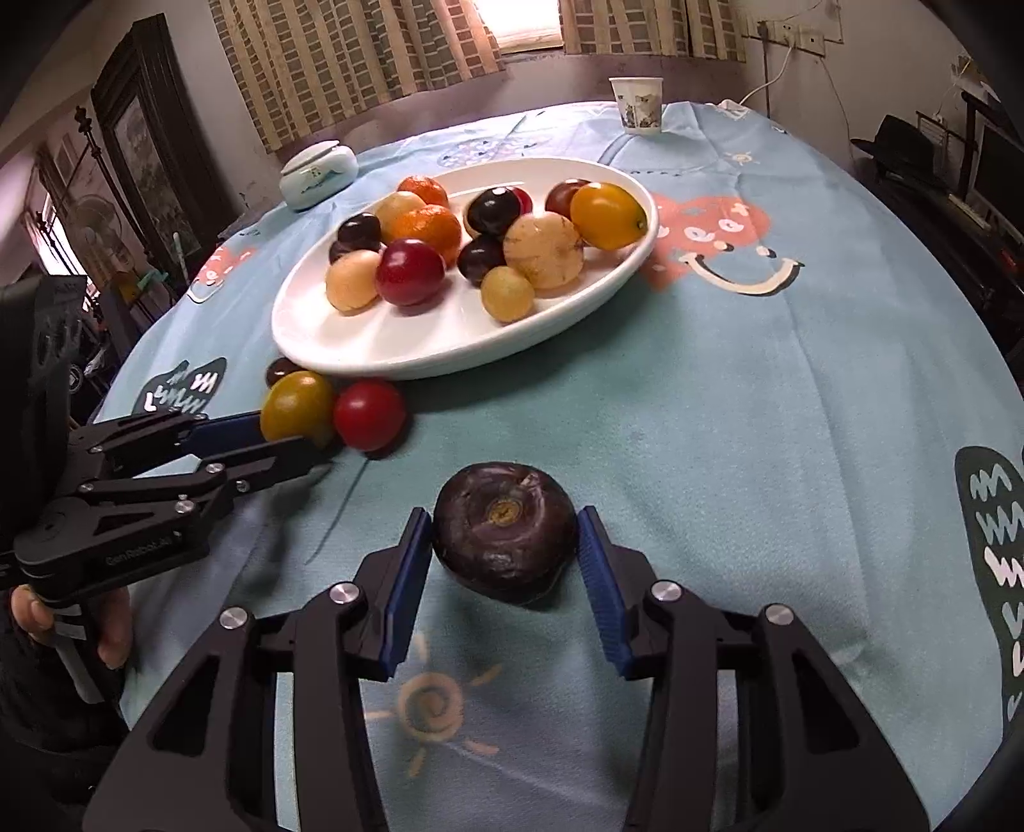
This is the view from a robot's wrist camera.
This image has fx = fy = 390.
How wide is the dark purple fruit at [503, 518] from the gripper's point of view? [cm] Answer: 4.6 cm
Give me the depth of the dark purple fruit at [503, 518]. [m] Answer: 0.114 m
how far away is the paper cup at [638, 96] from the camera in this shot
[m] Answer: 0.352 m
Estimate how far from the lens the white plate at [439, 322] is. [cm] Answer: 21.0 cm
